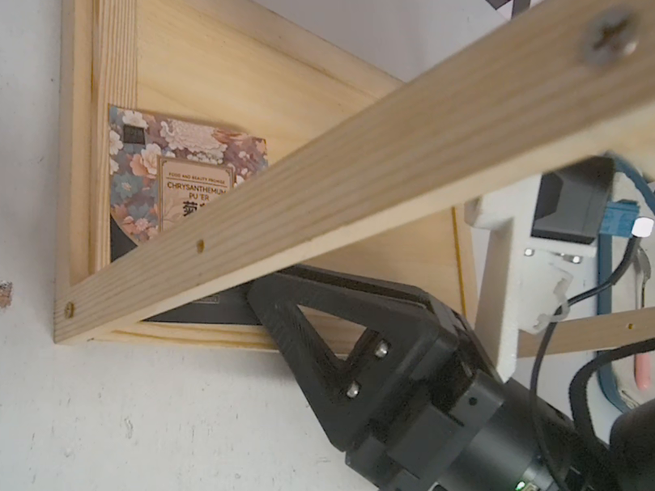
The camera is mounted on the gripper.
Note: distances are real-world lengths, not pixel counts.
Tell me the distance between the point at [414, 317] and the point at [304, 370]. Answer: around 2.1 inches
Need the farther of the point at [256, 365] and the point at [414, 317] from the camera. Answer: the point at [256, 365]
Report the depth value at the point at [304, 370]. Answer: around 9.8 inches
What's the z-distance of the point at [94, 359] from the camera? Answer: around 8.9 inches
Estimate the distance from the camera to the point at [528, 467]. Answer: around 9.0 inches
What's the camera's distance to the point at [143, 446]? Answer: around 9.2 inches
